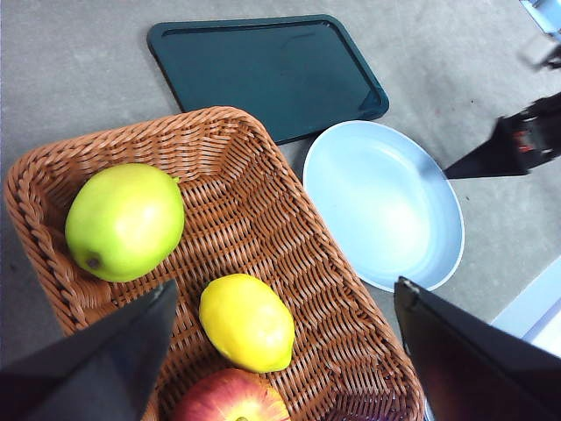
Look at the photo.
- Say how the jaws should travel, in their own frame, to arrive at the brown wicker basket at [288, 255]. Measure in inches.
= 0.1 to the right, 3.3 down and 7.6 forward
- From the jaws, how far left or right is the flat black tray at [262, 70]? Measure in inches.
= 1.1 to the left
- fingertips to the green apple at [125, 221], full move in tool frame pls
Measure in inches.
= 4.0 to the left, 0.9 down and 4.6 forward
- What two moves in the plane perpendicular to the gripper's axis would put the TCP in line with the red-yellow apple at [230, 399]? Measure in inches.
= 1.4 to the left and 4.9 down
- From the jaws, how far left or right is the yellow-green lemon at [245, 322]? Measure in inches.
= 1.1 to the left
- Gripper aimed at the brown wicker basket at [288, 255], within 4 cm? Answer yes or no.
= No
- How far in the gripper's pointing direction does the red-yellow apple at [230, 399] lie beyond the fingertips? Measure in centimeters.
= 7.7
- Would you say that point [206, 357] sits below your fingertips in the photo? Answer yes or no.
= Yes
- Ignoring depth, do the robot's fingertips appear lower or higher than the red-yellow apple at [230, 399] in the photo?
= Higher
